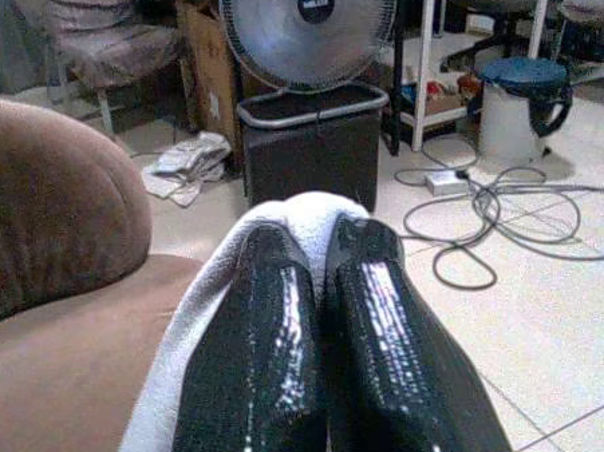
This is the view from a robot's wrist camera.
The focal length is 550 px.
Of the two, the spot at [572, 238] and the spot at [106, 278], the farther is the spot at [572, 238].
Of the two, the spot at [488, 269] and the spot at [468, 203], the farther is the spot at [468, 203].
Of the two, the spot at [480, 229] and the spot at [15, 175], the farther is the spot at [480, 229].
The distance of the spot at [480, 229] from the spot at [291, 46] is about 71 centimetres.
The image puts the spot at [291, 46] at a depth of 135 centimetres.
The straight-line distance between the spot at [488, 269] and the spot at [468, 203] is 31 centimetres.
